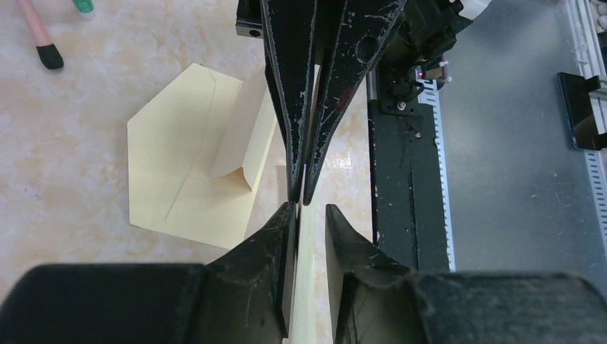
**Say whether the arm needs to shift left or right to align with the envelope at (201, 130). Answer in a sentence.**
Measured against the claw, the envelope at (201, 130) lies left.

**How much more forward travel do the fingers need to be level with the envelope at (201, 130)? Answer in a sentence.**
The forward distance from the fingertips along the tool axis to the envelope at (201, 130) is 8.4 inches.

